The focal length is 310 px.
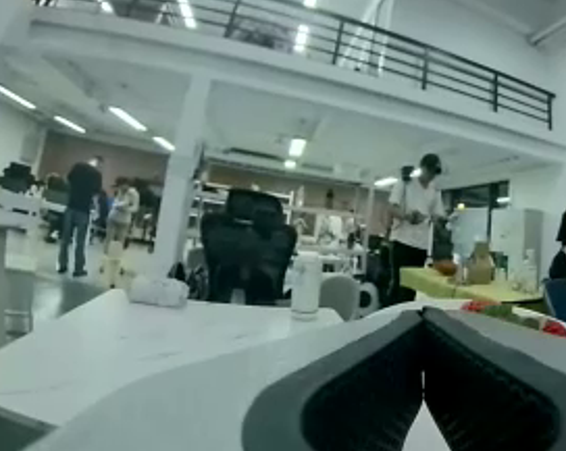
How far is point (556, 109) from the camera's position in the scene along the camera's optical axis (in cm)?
379.4

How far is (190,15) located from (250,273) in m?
3.570

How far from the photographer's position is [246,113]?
439.4 cm

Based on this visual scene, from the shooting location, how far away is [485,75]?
3.799m

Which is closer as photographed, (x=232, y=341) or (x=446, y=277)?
(x=232, y=341)

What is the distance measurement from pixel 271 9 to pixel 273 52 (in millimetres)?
918

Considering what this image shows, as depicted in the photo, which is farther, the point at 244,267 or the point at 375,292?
the point at 375,292

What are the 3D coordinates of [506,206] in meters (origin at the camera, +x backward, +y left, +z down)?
(-5.158, -4.318, -0.212)

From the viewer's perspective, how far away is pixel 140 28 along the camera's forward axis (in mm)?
3282

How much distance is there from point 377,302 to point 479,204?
4.161 metres

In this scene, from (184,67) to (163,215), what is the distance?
1.599 m

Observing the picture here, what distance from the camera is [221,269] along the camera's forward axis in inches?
71.58

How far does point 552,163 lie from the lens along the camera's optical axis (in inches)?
151.54

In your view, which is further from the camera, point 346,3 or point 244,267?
point 346,3

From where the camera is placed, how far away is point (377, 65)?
3724 mm

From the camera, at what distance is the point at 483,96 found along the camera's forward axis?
12.564 feet

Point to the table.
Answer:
[132,339]

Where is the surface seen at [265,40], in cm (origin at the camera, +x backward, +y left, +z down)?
(-369.1, 36.0, -228.6)
